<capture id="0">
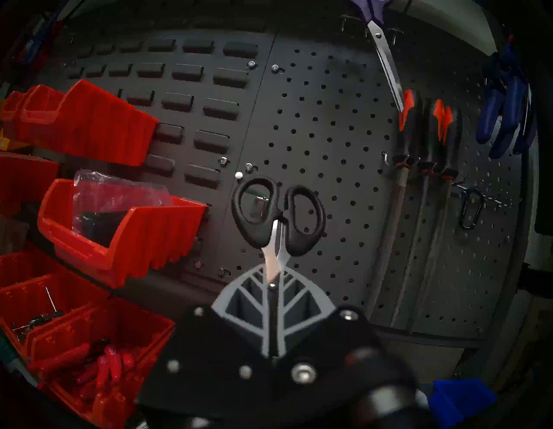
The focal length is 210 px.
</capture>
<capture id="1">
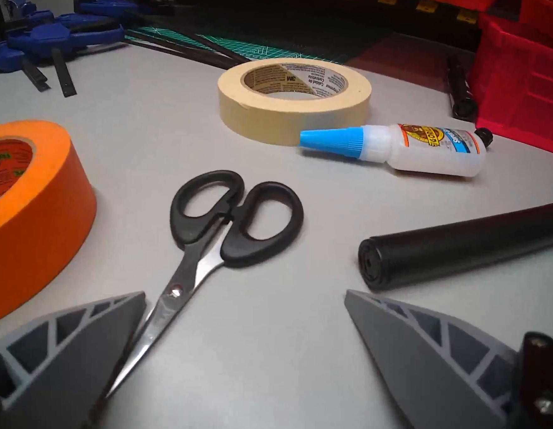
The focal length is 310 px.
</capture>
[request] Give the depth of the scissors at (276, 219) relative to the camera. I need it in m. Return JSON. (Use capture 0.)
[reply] {"value_m": 0.137}
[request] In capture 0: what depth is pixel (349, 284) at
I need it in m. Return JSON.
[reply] {"value_m": 0.277}
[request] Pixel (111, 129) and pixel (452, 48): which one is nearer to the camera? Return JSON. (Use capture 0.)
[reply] {"value": "pixel (111, 129)"}
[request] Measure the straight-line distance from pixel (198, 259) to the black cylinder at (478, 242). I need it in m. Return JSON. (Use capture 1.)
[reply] {"value_m": 0.119}
